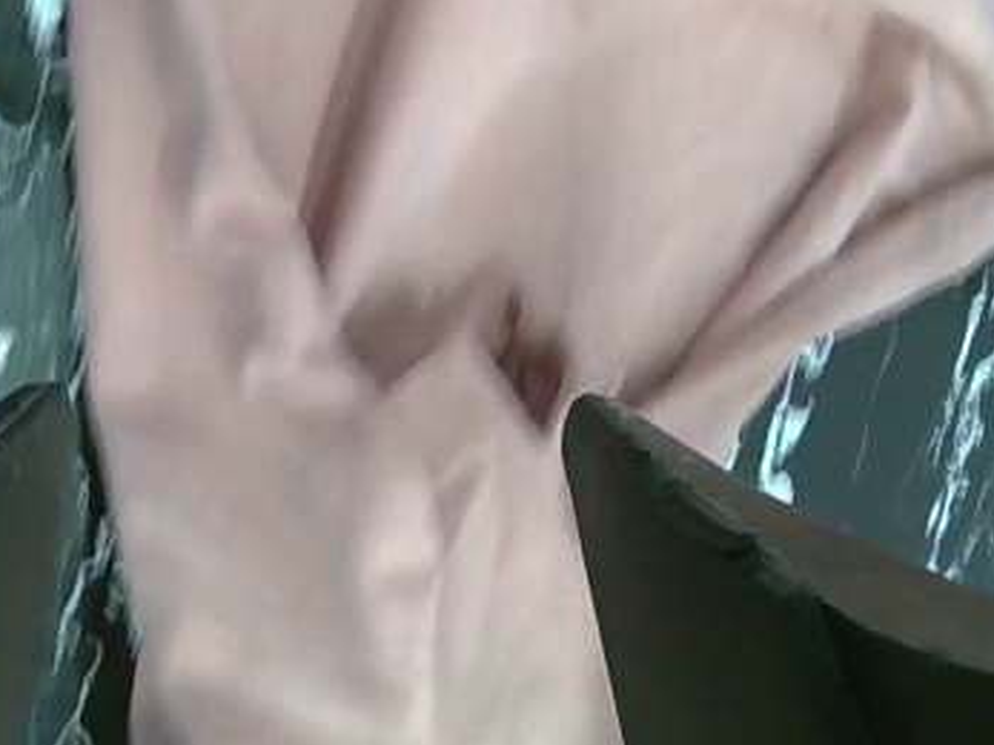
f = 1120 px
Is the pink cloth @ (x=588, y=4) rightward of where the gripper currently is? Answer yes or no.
yes

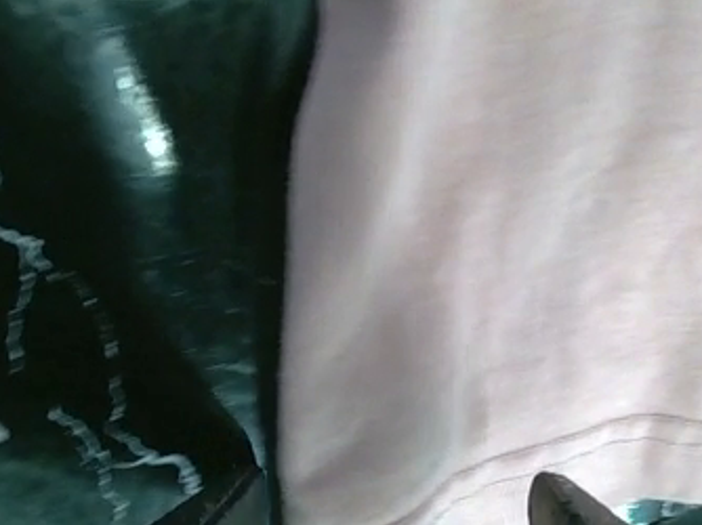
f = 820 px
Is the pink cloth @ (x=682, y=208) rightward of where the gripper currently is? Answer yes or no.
yes

